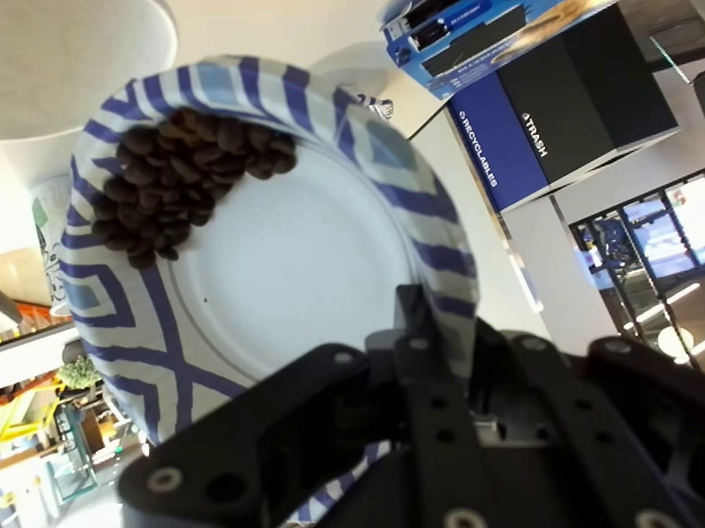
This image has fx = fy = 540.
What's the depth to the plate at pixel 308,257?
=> Looks like 0.196 m.
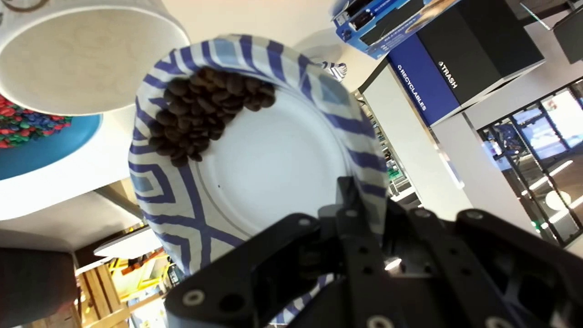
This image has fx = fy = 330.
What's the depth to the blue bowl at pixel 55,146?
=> Looks like 0.325 m.
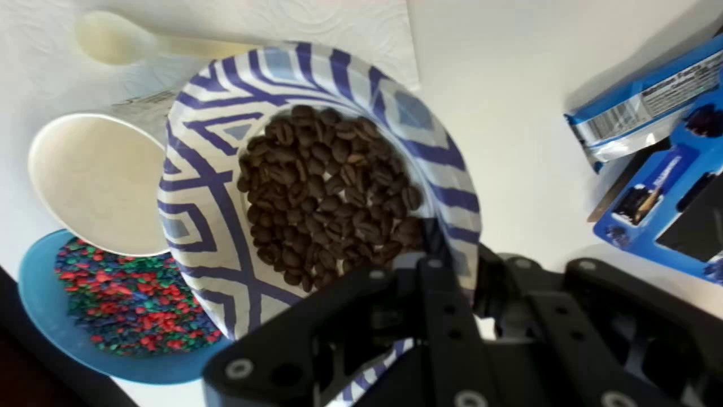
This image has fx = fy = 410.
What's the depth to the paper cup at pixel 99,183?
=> Looks like 0.250 m.
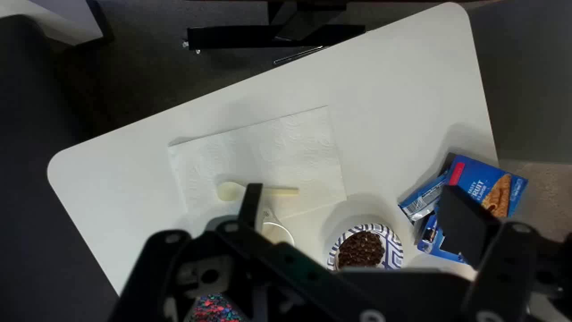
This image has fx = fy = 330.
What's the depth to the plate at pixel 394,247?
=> Looks like 0.645 m.
